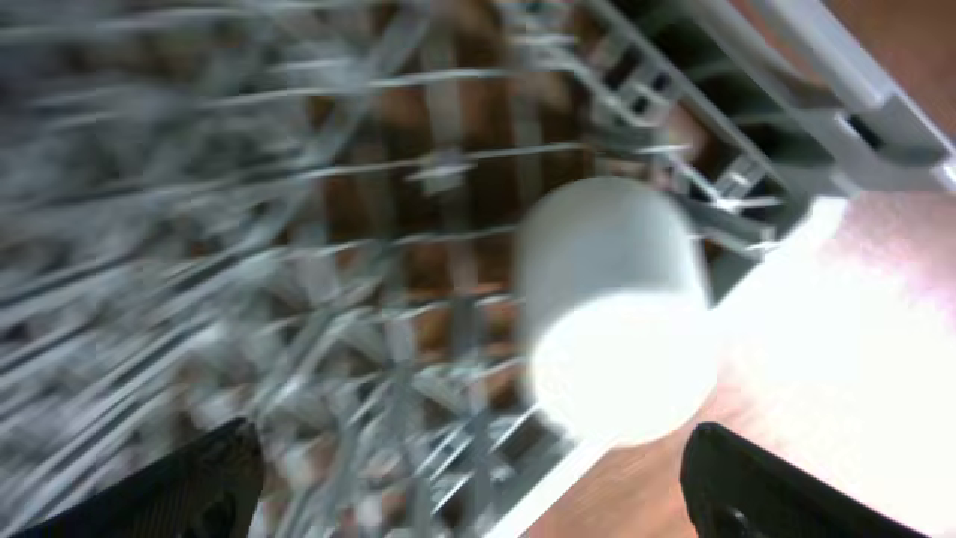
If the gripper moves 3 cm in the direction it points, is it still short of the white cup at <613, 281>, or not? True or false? True.
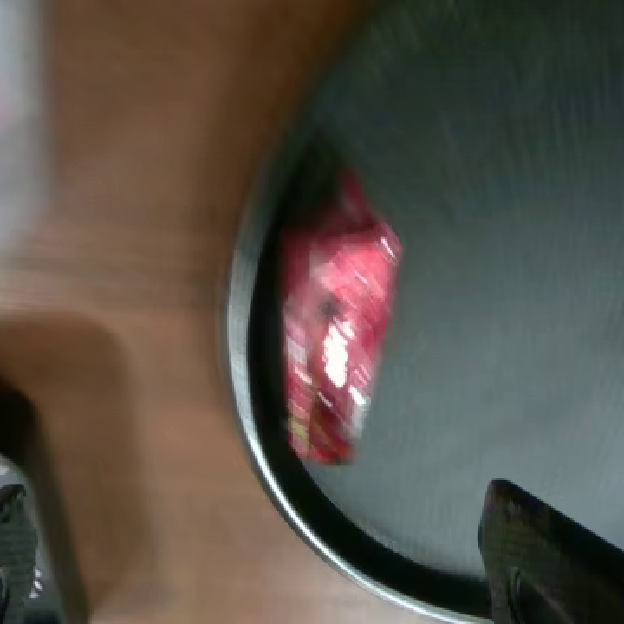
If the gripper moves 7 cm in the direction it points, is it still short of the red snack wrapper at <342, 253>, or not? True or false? True.
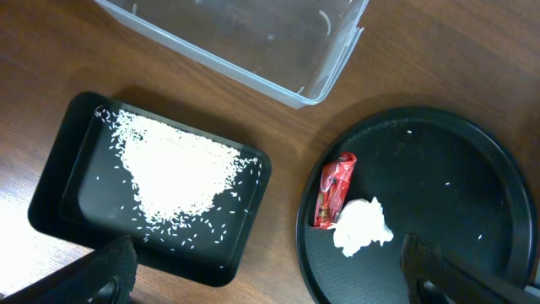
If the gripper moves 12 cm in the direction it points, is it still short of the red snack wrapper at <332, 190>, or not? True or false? True.
